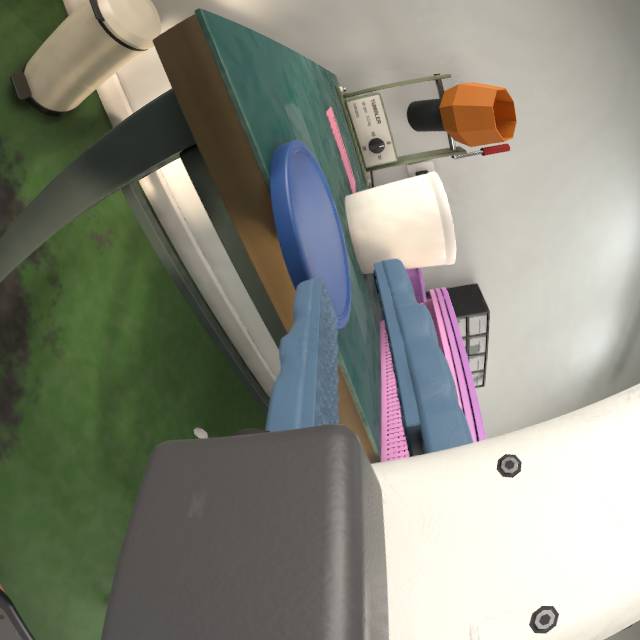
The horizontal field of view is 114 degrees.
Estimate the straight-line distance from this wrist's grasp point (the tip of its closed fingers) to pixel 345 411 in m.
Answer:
0.143

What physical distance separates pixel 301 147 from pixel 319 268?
7.3cm

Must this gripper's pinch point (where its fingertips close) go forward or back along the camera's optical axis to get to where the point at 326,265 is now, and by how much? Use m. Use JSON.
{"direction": "forward", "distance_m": 0.045}

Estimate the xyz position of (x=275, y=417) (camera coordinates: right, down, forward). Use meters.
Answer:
(-0.011, 0.025, 0.080)

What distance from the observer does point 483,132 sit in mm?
522

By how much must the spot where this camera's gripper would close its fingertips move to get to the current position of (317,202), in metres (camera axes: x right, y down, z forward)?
(-0.006, -0.061, 0.051)

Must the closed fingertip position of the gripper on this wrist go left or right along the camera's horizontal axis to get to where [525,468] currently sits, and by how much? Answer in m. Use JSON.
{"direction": "right", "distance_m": 0.028}

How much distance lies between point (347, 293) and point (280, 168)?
0.352 feet

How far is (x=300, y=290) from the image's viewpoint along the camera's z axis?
12.6cm

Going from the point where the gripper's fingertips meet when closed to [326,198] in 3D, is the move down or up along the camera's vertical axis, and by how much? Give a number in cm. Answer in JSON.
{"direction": "up", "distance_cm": 7.5}

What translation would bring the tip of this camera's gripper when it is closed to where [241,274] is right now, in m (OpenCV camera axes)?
(-0.062, -0.023, 0.094)

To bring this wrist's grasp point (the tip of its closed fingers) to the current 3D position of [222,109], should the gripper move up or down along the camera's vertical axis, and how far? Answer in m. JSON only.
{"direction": "up", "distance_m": 0.083}

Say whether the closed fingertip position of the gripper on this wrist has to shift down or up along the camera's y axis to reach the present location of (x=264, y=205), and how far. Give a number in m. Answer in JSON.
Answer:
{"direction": "up", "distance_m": 0.045}

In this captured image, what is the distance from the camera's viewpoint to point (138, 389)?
2.816 feet

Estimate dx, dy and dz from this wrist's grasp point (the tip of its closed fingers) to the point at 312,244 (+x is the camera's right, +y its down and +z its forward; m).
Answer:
(-0.009, -0.028, 0.025)

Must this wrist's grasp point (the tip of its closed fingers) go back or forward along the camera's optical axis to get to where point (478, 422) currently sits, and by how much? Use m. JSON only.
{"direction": "forward", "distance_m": 0.121}

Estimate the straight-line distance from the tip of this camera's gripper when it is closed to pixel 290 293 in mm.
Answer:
50

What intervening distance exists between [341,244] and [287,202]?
0.355 ft

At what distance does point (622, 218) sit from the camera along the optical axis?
787mm

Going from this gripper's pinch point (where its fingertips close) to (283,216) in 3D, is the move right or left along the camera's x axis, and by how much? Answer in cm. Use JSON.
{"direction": "left", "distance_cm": 2.1}
